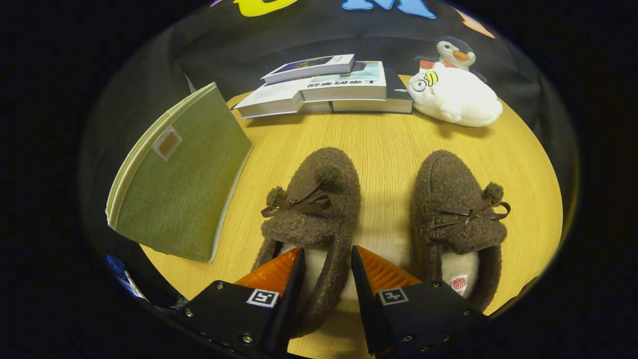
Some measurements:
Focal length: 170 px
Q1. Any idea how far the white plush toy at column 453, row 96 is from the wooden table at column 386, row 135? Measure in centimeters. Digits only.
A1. 15.3

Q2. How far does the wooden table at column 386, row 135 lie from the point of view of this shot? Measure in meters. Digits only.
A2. 0.253

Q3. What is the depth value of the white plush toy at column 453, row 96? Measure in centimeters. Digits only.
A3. 17.8

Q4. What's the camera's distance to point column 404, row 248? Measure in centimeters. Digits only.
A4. 15.1

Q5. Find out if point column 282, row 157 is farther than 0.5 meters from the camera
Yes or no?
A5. no

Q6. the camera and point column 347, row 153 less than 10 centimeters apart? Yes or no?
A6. no

